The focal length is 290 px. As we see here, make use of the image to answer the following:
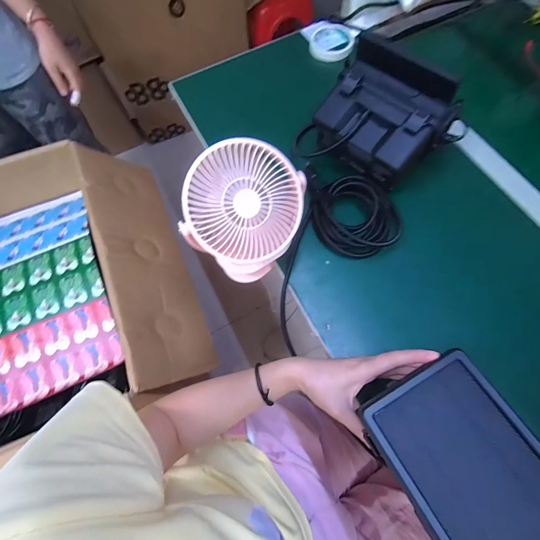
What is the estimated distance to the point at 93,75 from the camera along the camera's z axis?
1.162m

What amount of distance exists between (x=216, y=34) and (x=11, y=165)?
0.892 metres

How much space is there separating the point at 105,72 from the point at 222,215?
117.8cm

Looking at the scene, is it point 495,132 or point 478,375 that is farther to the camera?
point 495,132

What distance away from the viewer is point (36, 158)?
80.4 centimetres

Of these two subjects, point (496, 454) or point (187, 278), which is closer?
point (496, 454)

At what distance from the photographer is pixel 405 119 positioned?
0.404m

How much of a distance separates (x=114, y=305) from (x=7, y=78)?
0.628m

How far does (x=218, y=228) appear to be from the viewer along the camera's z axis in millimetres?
364

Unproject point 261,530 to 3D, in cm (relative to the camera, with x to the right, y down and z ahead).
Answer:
(-0.6, 21.3, 23.2)

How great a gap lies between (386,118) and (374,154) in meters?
0.053

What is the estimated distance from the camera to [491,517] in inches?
8.74

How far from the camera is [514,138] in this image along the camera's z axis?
2.147 feet

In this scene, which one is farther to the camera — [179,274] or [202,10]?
[202,10]

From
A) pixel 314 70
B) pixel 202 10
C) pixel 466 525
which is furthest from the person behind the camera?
pixel 202 10

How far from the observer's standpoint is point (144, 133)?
140.7 cm

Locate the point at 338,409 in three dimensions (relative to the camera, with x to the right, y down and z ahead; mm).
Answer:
(77, 157, 319)

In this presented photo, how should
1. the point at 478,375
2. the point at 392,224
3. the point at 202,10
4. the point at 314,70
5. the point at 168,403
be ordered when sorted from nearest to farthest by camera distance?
the point at 478,375
the point at 168,403
the point at 392,224
the point at 314,70
the point at 202,10

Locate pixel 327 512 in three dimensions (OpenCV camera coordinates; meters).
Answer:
(0.086, 0.356, 0.414)

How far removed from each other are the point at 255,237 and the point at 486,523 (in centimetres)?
34.6

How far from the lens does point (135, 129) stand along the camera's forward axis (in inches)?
55.11

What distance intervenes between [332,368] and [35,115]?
0.982m

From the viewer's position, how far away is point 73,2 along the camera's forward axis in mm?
939
